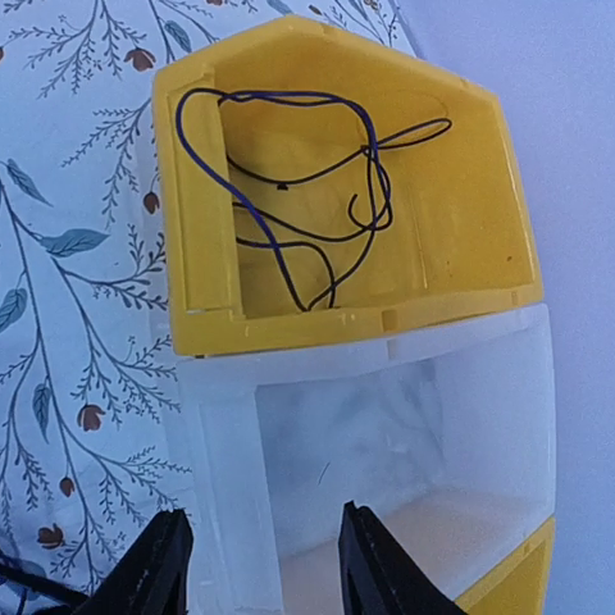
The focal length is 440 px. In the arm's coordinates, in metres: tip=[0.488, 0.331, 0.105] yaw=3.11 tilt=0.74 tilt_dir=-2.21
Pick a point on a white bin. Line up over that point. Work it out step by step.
White bin: pixel (424, 426)
Spot straight below the gripper: (159, 457)
Error right in the image ≈ 0.159 m
Error up in the image ≈ -0.001 m
Image right, in the arm's axes = (cos(yaw), sin(yaw)) = (cos(3.11), sin(3.11)) = (-1.000, 0.032)
Image up, in the arm's axes = (-sin(yaw), cos(yaw)) = (-0.032, -1.000)
Move = error right · image right + error up · image up = 0.159 · (-1.000, 0.032) + (-0.001) · (-0.032, -1.000) = (-0.159, 0.006) m
Goal = tip + move = (0.488, 0.331) + (-0.159, 0.006) = (0.329, 0.337) m
Distance to move = √((-0.159)² + 0.006²) = 0.159 m
Lined up before moving (within 0.02 m)? 0.159 ≥ 0.02, so no
